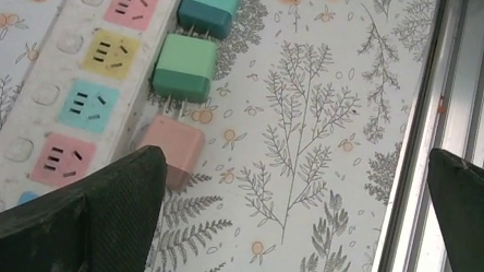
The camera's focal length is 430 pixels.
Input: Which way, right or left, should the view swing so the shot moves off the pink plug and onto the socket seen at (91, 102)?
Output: left
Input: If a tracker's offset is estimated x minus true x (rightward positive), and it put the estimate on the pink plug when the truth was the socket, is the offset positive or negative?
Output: positive
